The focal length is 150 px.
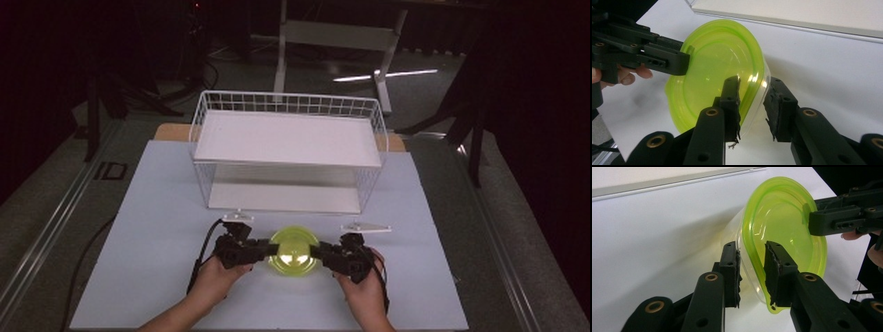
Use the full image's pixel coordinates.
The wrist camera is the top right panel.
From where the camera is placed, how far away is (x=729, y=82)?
95 mm

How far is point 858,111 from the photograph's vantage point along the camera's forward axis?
0.132 m

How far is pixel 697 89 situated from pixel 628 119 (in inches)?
7.30

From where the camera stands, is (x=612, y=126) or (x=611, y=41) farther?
(x=612, y=126)

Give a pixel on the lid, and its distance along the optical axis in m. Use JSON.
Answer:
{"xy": [712, 69], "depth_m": 0.130}

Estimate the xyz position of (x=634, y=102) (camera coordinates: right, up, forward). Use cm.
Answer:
(-17.7, -3.4, 25.6)

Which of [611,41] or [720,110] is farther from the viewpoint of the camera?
[611,41]

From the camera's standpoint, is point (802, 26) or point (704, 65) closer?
point (704, 65)

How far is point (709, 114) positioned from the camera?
2.79 inches

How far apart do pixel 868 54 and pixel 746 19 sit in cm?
16.8

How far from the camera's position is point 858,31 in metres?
0.156

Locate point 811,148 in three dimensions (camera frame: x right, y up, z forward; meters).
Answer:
(0.027, -0.024, 0.054)

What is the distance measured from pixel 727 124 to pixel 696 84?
70 millimetres

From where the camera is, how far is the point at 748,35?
0.112 m

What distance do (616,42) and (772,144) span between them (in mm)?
175

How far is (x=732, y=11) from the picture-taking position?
0.832 feet

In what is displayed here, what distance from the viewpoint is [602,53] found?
12.5 cm

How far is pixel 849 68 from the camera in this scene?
15.2 cm
